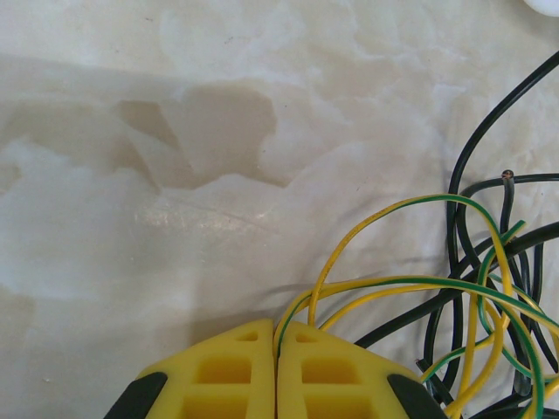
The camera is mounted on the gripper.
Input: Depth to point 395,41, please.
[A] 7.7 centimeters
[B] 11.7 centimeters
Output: B
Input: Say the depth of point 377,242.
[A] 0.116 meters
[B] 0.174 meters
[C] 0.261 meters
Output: A
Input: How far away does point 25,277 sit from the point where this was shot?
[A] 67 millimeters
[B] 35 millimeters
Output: A
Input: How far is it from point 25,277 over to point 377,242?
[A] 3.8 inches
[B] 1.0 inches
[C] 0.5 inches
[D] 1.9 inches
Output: A
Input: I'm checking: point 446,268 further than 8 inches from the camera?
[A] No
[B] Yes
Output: A
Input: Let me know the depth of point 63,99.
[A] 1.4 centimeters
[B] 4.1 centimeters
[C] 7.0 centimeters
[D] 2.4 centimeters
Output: C
